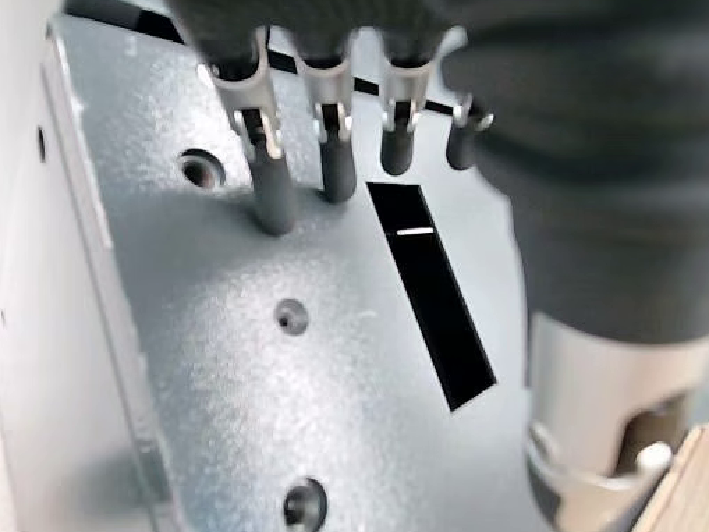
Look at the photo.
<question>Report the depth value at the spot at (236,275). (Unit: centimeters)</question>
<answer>13.2 centimeters.</answer>
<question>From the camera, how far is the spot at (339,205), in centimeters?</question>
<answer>16.4 centimeters.</answer>
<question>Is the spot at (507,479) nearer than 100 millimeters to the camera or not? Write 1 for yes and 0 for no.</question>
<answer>0</answer>
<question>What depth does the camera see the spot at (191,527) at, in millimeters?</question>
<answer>102 millimeters.</answer>
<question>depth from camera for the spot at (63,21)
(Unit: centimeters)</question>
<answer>13.6 centimeters.</answer>
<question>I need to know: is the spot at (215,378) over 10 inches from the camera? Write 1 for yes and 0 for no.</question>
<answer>0</answer>
